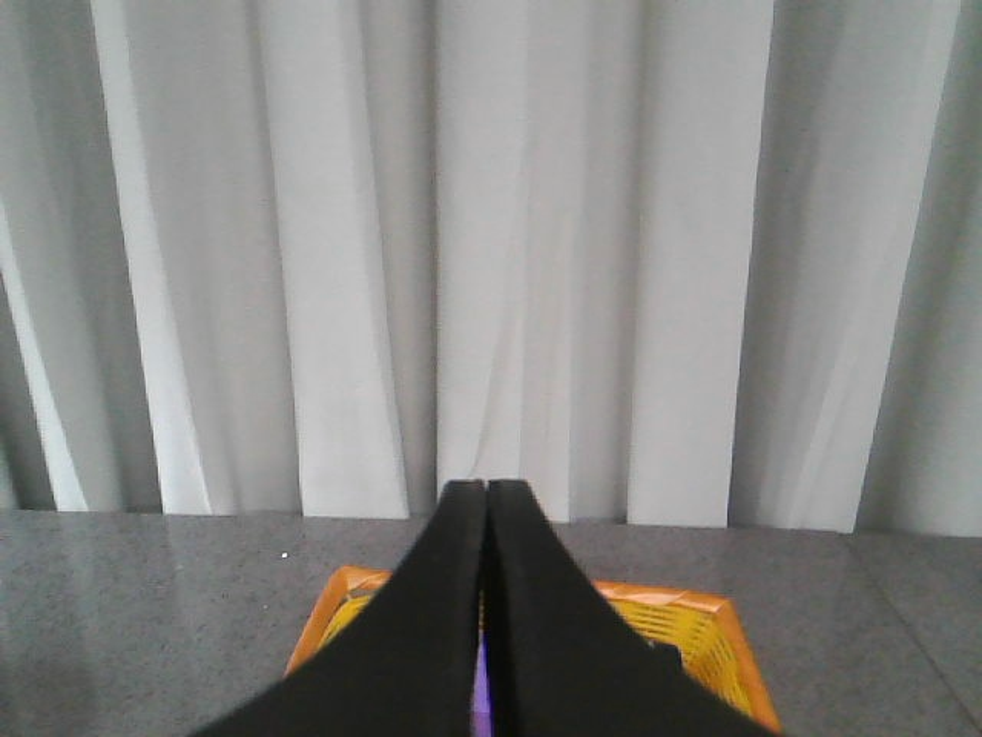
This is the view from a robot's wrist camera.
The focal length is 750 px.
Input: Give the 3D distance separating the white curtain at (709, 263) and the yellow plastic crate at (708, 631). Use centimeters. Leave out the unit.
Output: 28.8
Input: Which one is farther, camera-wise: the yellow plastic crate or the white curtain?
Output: white curtain
